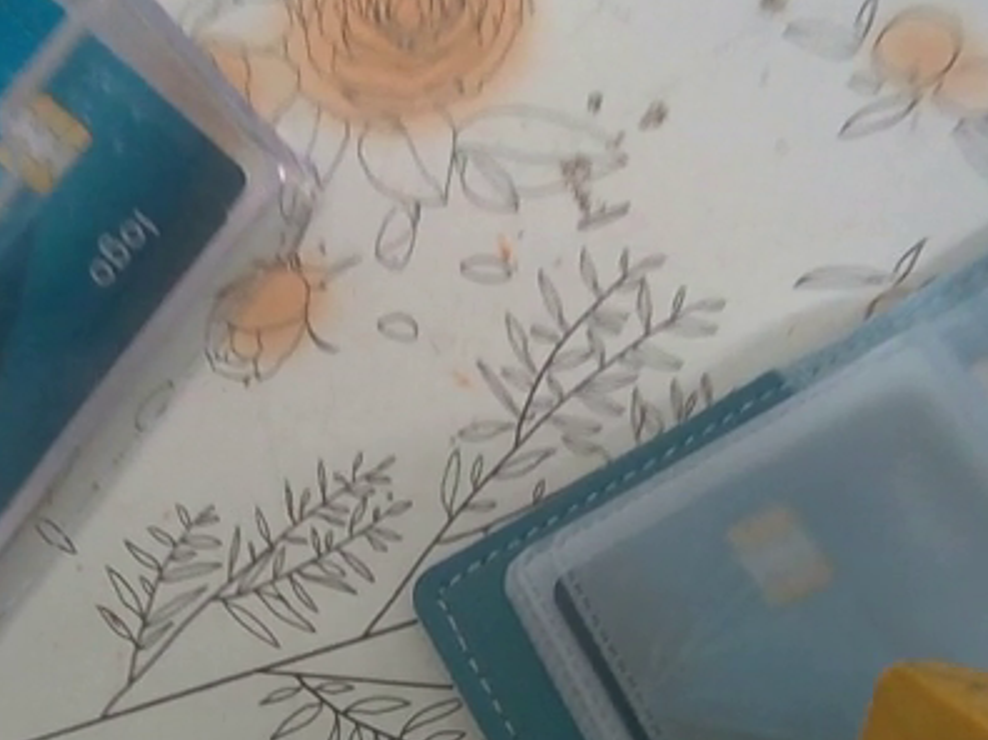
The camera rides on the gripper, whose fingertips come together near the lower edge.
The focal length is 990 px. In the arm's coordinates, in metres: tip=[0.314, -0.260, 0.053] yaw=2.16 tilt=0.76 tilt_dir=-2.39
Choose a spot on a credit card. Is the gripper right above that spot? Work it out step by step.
Credit card: at (824, 606)
Where the gripper would land: (432, 701)
Error right in the image ≈ 0.050 m
Error up in the image ≈ 0.011 m
Image right, in the arm's axes = (cos(yaw), sin(yaw)) = (cos(2.16), sin(2.16)) = (-0.556, 0.831)
Image up, in the arm's axes = (-sin(yaw), cos(yaw)) = (-0.831, -0.556)
Move = error right × image right + error up × image up = 0.050 × (-0.556, 0.831) + 0.011 × (-0.831, -0.556) = (-0.037, 0.035) m
New position = tip + move = (0.314, -0.260) + (-0.037, 0.035) = (0.277, -0.225) m
Length of the move = √((-0.037)² + 0.035²) = 0.051 m
Lined up (within 0.02 m)? 0.051 ≥ 0.02, so no
